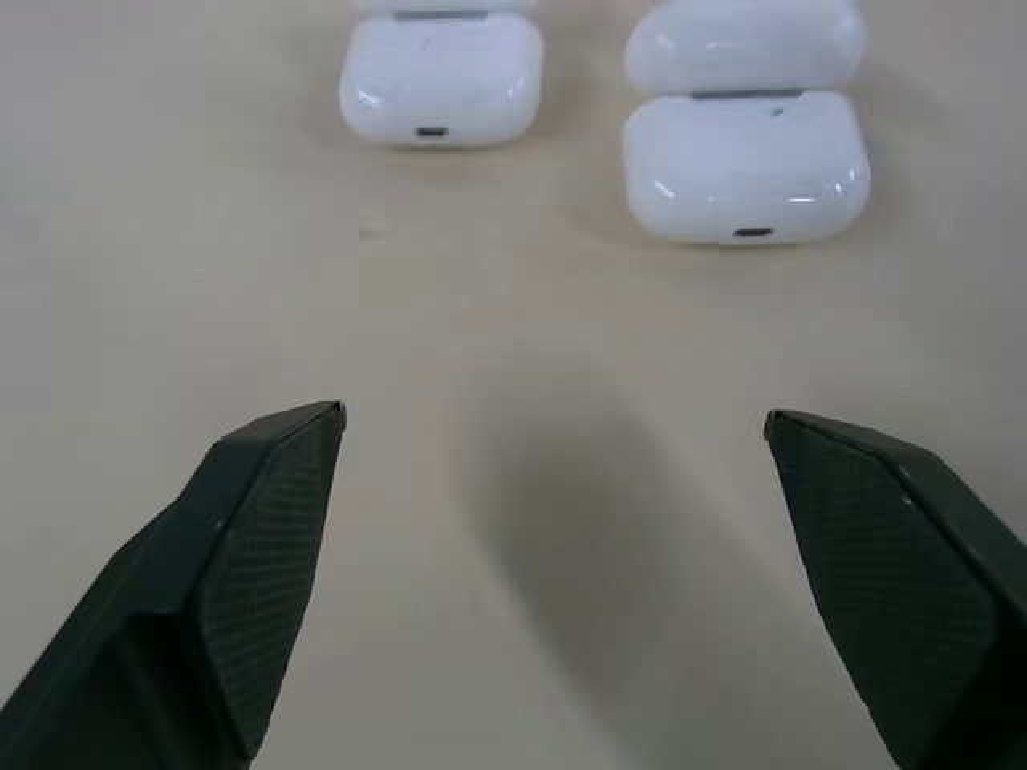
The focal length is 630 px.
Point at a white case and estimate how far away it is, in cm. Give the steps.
Position in the image: (740, 172)
Opposite edges: (626, 175), (866, 164)
Apparent size = √((866 − 626)² + (175 − 164)²) = 240 px
Physical size ≈ 5.3 cm
Depth = focal length × physical size / apparent size = 630 × 5.3 / 240 = 13.9 cm
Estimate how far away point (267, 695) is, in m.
0.070
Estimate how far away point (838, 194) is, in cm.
13.7
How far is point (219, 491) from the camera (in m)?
0.066
